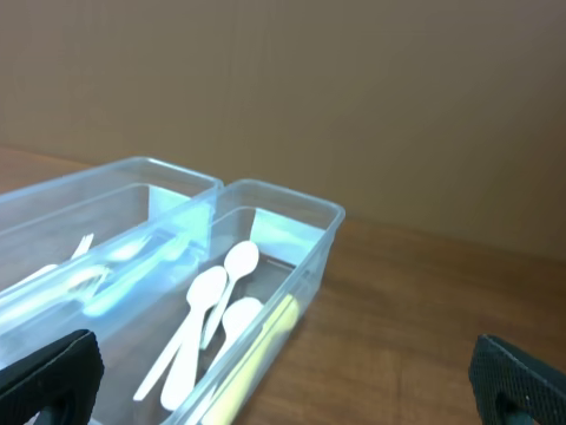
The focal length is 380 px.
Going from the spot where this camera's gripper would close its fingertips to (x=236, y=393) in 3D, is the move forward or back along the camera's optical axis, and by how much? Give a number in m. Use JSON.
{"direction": "forward", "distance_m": 0.169}

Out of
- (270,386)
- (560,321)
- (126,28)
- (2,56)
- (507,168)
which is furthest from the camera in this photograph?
(2,56)

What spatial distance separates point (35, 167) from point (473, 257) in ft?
2.367

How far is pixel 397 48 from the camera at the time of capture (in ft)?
1.657

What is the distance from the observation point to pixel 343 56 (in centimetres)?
52.4

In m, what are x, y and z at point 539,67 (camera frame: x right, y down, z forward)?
(0.326, -0.183, 0.477)

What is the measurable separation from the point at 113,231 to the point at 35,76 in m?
0.385

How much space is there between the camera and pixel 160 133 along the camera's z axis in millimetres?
642

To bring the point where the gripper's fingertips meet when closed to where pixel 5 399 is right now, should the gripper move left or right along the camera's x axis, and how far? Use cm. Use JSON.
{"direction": "left", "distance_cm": 4.7}

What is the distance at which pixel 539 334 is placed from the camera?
1.378 ft

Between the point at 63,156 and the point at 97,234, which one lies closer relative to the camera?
the point at 97,234

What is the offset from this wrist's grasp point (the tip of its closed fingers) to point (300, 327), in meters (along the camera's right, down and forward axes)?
(0.017, 0.079, 0.283)

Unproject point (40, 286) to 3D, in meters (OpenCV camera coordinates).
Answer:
(-0.165, 0.050, 0.260)

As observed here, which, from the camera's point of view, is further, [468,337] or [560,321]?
[560,321]

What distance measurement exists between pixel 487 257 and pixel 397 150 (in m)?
0.210

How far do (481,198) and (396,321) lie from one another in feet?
0.896

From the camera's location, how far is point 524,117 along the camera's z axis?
50.6cm

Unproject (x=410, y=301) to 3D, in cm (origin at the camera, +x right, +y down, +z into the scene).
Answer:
(14.9, 10.3, 44.2)

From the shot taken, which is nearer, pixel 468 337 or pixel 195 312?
pixel 195 312

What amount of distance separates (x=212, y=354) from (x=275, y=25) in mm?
432

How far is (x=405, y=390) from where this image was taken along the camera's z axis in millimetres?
327

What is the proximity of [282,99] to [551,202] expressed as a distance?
0.418 m

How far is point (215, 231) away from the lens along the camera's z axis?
1.440 feet

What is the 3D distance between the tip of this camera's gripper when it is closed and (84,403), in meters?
0.048

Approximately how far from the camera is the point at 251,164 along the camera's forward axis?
629 mm

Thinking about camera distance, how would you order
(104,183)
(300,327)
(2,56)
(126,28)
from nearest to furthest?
(300,327), (104,183), (126,28), (2,56)

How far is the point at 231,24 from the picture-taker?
0.539m
